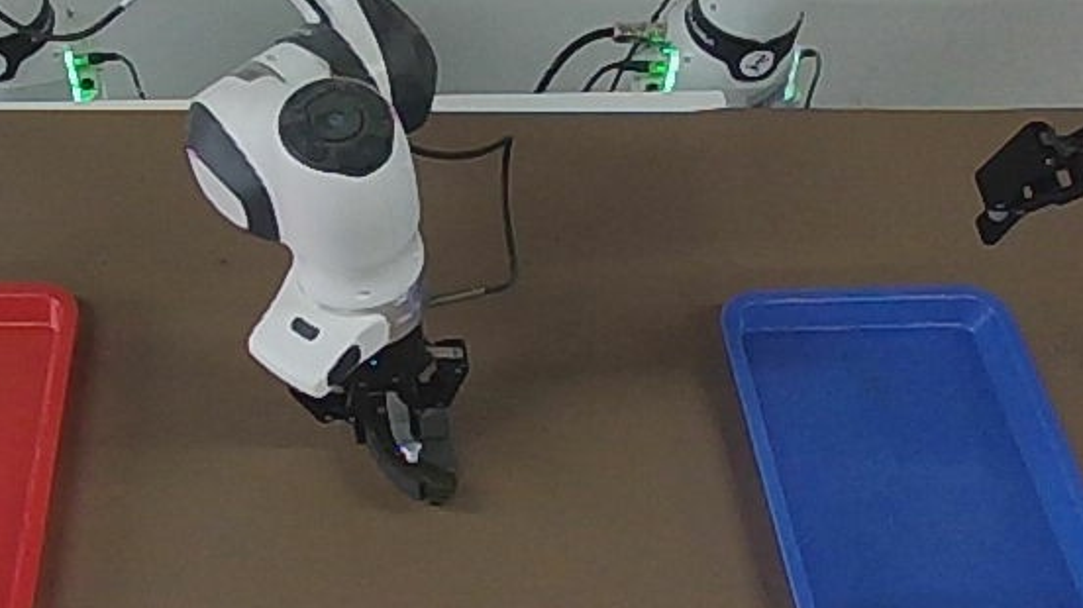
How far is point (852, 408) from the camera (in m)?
1.04
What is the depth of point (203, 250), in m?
1.14
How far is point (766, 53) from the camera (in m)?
1.30
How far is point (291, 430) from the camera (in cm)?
101.9
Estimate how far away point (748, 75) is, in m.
1.33
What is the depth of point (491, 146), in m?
1.23
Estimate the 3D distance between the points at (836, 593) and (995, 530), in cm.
15.3
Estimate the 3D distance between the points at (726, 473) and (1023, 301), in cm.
35.8
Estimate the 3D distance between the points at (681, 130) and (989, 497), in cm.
46.7
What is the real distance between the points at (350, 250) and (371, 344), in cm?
9.1
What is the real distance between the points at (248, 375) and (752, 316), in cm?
45.2
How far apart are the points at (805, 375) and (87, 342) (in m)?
0.63
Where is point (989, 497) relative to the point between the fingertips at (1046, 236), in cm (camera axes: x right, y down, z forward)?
4.9, 20.0, 17.2
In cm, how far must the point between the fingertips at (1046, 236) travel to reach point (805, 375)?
27.2
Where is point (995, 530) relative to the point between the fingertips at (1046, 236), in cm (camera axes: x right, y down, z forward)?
4.5, 22.5, 15.5
